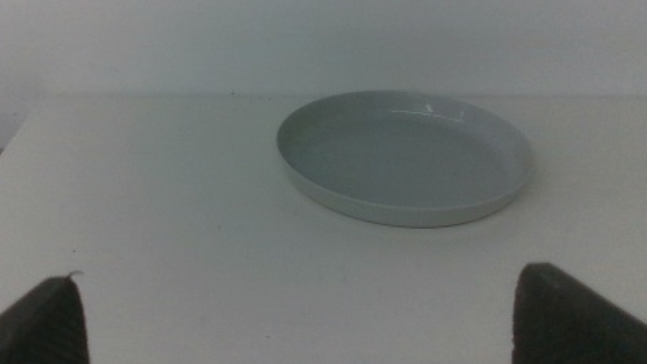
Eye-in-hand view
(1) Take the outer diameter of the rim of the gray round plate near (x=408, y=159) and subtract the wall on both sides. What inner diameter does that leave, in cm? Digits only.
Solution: 17.5
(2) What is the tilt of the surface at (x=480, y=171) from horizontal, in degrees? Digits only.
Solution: 1
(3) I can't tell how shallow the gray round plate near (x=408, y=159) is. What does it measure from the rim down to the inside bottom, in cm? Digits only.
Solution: 1.7
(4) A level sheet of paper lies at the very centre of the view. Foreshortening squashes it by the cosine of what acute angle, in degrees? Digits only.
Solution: 60
